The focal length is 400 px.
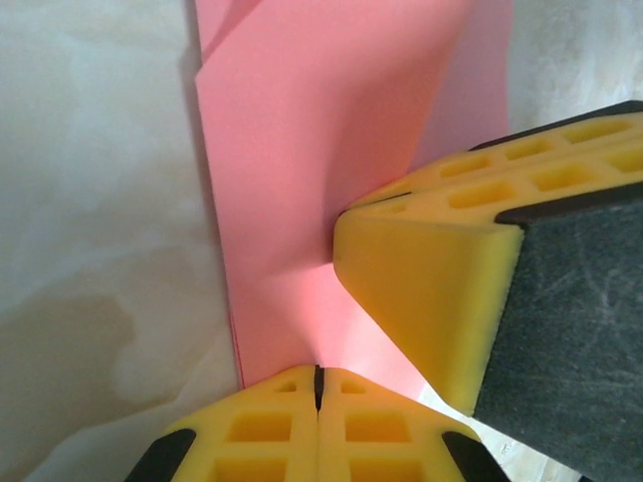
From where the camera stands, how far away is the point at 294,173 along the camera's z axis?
7.8 centimetres

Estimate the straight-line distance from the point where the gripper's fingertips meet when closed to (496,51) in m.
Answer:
0.11

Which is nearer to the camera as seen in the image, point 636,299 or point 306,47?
point 636,299

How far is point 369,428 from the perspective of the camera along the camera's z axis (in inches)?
2.87

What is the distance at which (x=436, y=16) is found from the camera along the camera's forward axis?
94 millimetres

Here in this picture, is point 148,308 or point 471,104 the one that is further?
point 471,104

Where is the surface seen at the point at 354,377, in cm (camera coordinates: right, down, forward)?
(0.8, 2.8, 8.4)

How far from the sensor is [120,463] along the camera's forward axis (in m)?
0.07

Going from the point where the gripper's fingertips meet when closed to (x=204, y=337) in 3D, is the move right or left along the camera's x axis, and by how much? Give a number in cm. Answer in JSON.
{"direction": "left", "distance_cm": 2.2}

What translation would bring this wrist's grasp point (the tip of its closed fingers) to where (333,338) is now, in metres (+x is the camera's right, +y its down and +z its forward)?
(0.004, -0.011, 0.002)

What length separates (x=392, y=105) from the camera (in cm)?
9.1

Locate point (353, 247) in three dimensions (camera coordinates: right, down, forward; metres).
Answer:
(0.008, 0.001, 0.080)

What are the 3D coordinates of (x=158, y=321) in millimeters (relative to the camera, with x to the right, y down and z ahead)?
(-27, 13, 68)

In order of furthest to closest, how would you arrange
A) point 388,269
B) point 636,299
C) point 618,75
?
1. point 618,75
2. point 388,269
3. point 636,299

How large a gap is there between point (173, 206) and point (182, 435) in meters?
0.04

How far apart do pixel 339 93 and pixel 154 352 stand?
0.199ft

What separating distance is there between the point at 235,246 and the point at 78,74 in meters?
0.04

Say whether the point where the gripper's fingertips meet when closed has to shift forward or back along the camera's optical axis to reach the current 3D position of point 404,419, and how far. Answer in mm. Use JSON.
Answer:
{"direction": "back", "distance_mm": 25}

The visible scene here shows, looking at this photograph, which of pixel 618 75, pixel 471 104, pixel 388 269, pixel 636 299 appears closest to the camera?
pixel 636 299

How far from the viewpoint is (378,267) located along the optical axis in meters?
0.07

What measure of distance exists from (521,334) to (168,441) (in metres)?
0.06

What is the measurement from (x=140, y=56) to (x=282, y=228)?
0.04 meters

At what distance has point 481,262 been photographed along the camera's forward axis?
0.06 m

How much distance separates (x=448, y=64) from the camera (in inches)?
3.95

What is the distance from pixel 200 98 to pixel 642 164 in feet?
0.23

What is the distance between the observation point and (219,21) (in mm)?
63

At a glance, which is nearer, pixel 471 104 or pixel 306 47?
pixel 306 47
